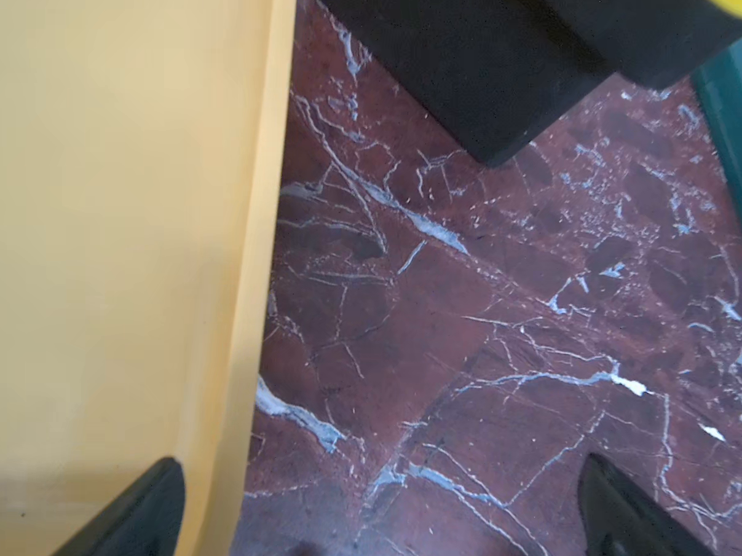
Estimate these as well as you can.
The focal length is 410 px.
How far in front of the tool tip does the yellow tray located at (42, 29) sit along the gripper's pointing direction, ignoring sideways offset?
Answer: approx. 14.2 centimetres
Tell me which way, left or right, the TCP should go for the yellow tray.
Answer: left
